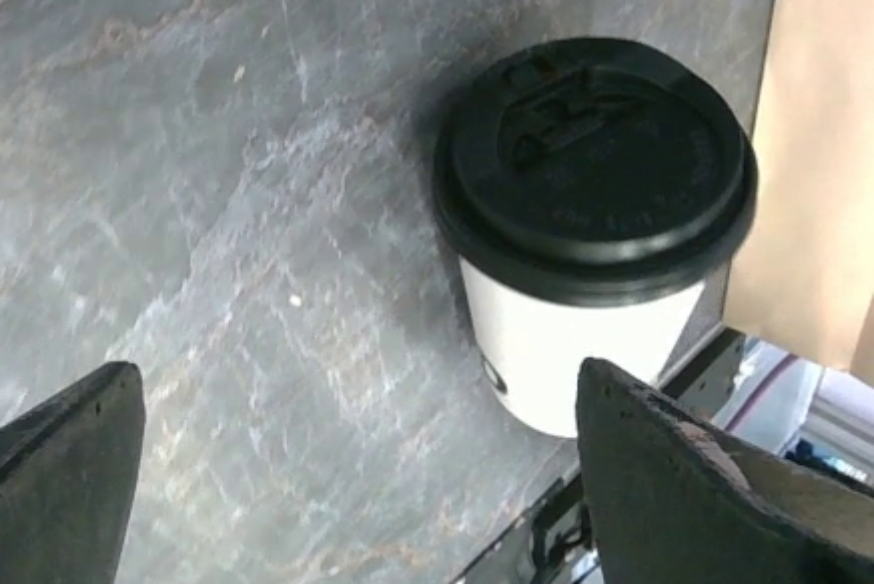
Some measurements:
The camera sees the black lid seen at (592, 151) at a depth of 0.232 metres.
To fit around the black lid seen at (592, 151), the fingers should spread 0.085 metres.
